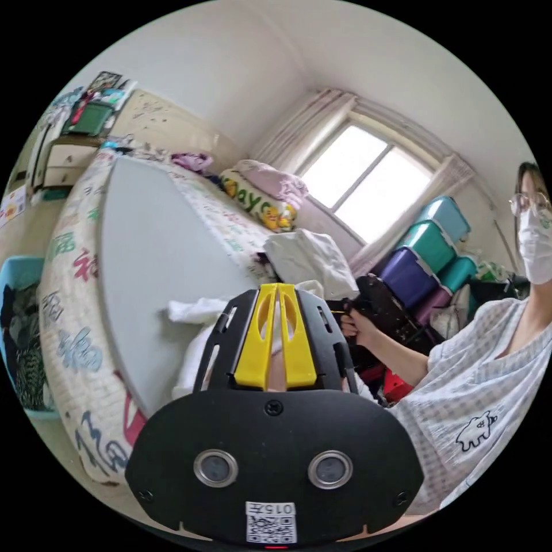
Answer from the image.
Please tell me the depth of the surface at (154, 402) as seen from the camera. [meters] 0.154 meters
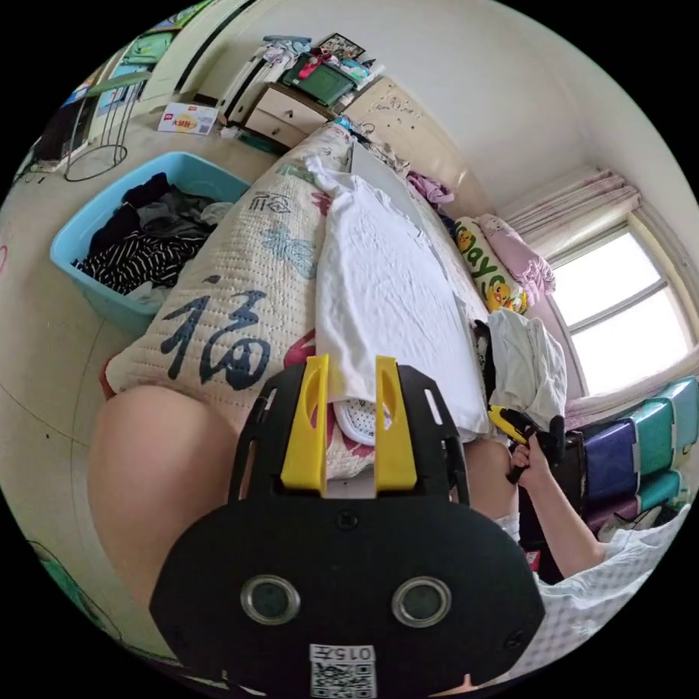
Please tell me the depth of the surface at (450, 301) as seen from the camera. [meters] 0.608 meters
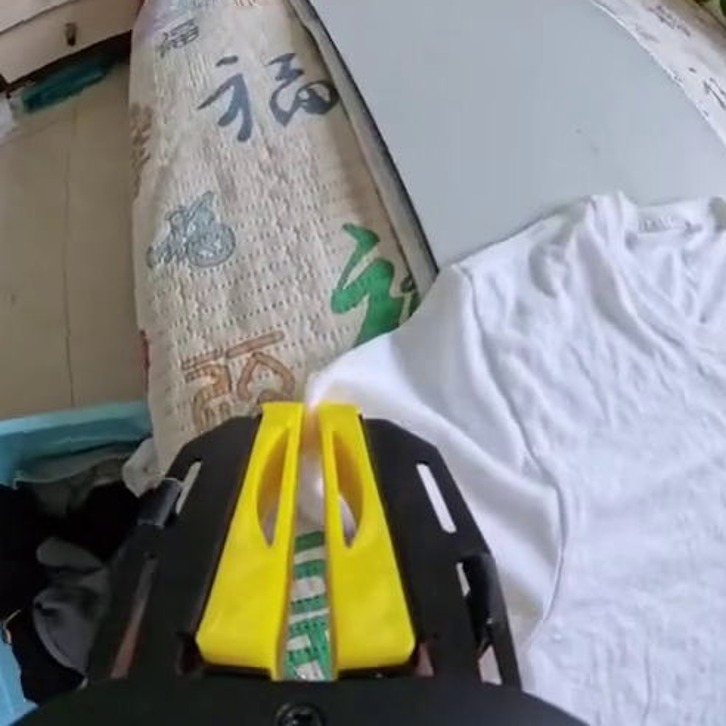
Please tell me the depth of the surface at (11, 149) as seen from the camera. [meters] 0.848 meters
